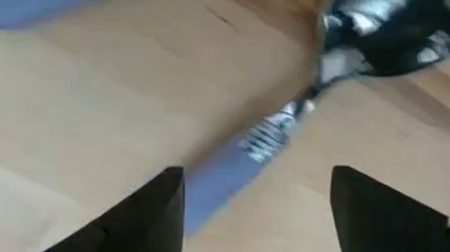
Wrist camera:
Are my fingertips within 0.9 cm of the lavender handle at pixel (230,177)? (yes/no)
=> No.
